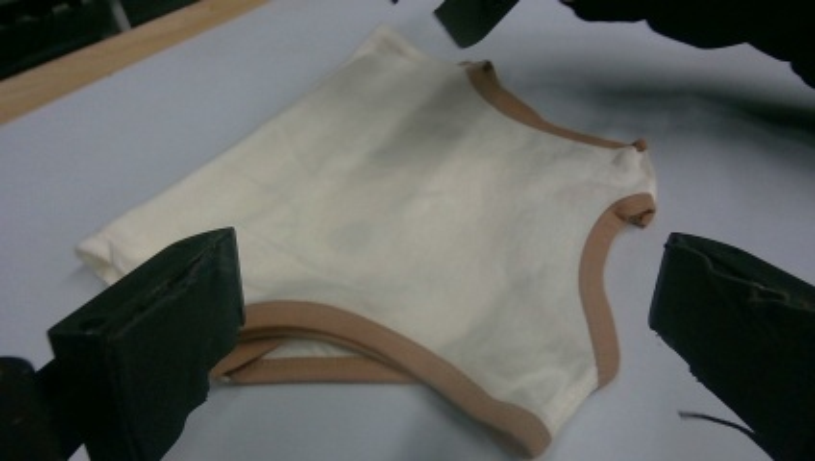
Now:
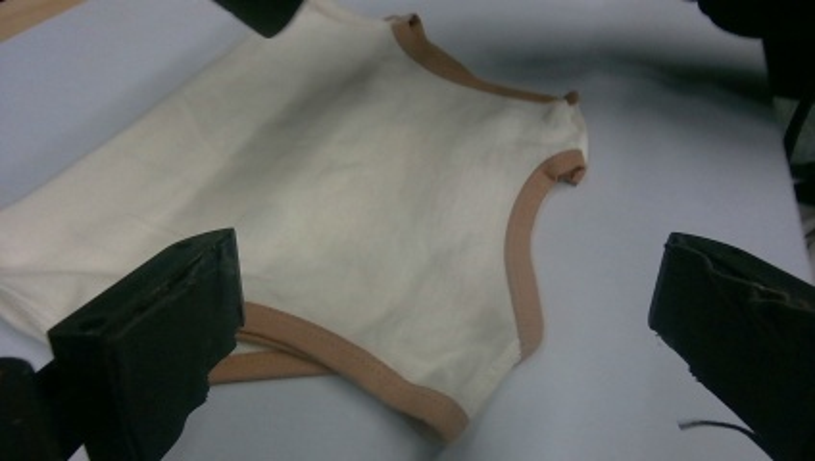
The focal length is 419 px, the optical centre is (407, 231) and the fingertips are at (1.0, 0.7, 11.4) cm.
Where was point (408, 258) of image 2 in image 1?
[488, 282]
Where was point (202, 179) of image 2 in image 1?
[297, 196]
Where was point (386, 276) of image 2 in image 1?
[468, 297]
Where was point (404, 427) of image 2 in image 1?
[488, 440]
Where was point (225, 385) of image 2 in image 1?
[315, 385]
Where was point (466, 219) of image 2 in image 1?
[542, 251]
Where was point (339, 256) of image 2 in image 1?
[423, 275]
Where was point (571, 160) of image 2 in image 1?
[641, 203]
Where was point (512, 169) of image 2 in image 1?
[584, 208]
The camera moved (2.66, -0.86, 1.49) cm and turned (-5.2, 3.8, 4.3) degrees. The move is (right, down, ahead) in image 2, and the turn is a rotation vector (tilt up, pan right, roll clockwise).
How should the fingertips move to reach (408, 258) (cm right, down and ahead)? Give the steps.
In image 1: (488, 282)
Lens distortion: small
With the camera's turn undone = (488, 282) rotated by (5.2, -3.8, -4.3) degrees = (461, 238)
Shift in x = 461 - 408 = 53 px
Pixels from centre = 461 - 407 = 54 px
Depth = (focal length · move right - pixels from centre · move ahead) / shift = (419 · 2.66 - 54 · 1.49) / 53 = (1114.54 - 80.46) / 53 = 1034.08 / 53 = 19.5 cm
Right of the camera = (x - centre x) · depth / focal length = (408 - 407) · 19.5 / 419 = 0.0 cm
Down from the camera = (y - centre y) · depth / focal length = (258 - 231) · 19.5 / 419 = 1.3 cm
From the fingertips = (right, down, depth) - fingertips = (0.0, 1.3, 19.5) - (1.0, 0.7, 11.4) = (-1.0, 0.6, 8.1) cm
Is that point where the fingertips would close? no
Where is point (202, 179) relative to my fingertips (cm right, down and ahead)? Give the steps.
In image 1: (297, 196)
Lens distortion: small
With the camera's turn undone = (297, 196) rotated by (5.2, -3.8, -4.3) degrees = (261, 166)
Shift in x = 261 - 202 = 59 px
Pixels from centre = 261 - 407 = -146 px
Depth = (focal length · move right - pixels from centre · move ahead) / shift = (419 · 2.66 - (-146) · 1.49) / 59 = (1114.54 - (-217.54)) / 59 = 1332.08 / 59 = 22.6 cm
Right of the camera = (x - centre x) · depth / focal length = (202 - 407) · 22.6 / 419 = -11.1 cm
Down from the camera = (y - centre y) · depth / focal length = (179 - 231) · 22.6 / 419 = -2.8 cm
From the fingertips = (right, down, depth) - fingertips = (-11.1, -2.8, 22.6) - (1.0, 0.7, 11.4) = (-12.1, -3.5, 11.2) cm
Is that point where the fingertips would close? no
